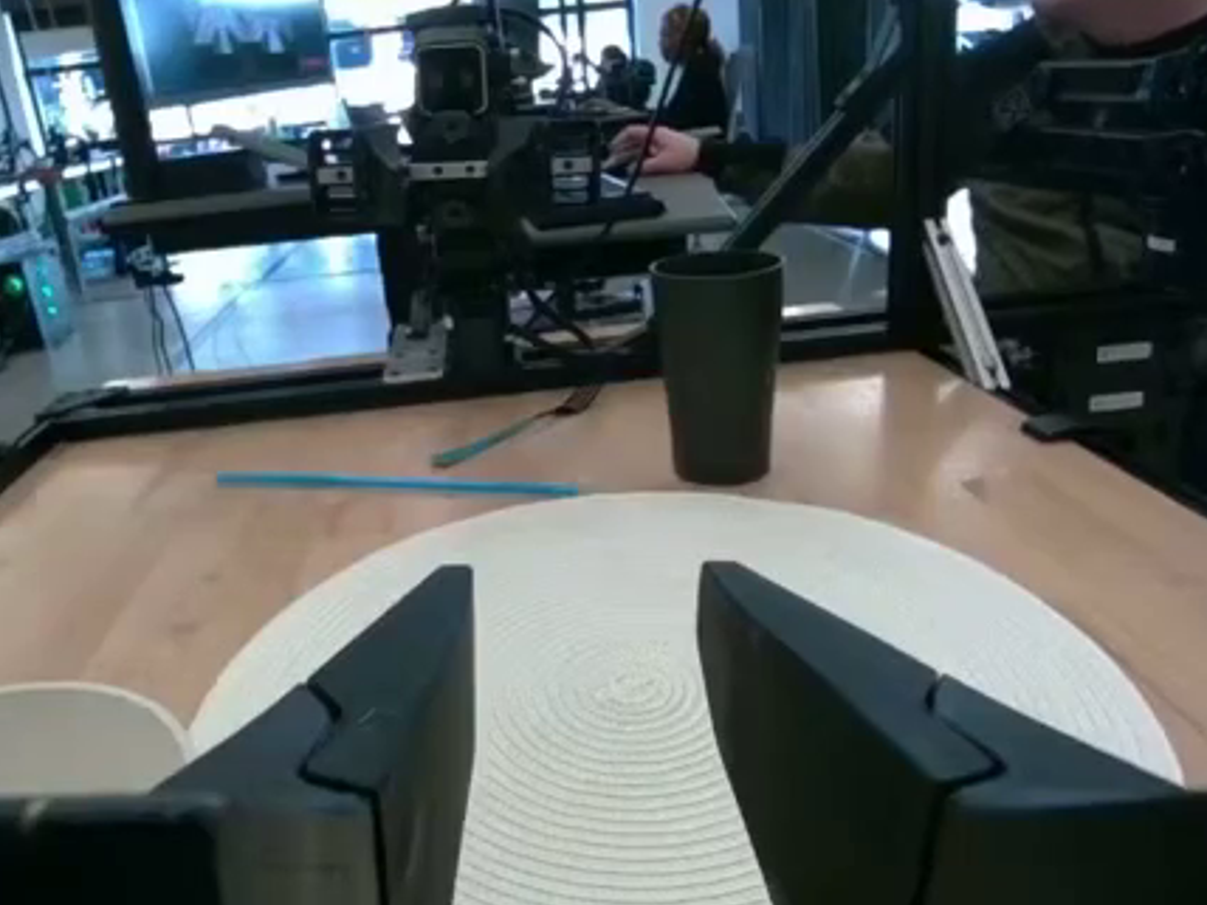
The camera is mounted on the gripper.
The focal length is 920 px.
(1) Tell me how wide the cup near (717, 288) is.
[A] 4.4 cm
[B] 6.4 cm
Solution: [B] 6.4 cm
(2) Give me the range from the camera to the cup near (717, 288).
[A] 50.3 cm
[B] 89.4 cm
Solution: [A] 50.3 cm
(3) In this picture, how far from the camera is the thin blue stick near (258, 480)?
[A] 134.4 cm
[B] 284.1 cm
[C] 63.6 cm
[D] 30.1 cm
Solution: [C] 63.6 cm
(4) What's the biggest dimension of the cup near (717, 288)?
[A] 6.7 cm
[B] 14.0 cm
[C] 3.2 cm
Solution: [B] 14.0 cm
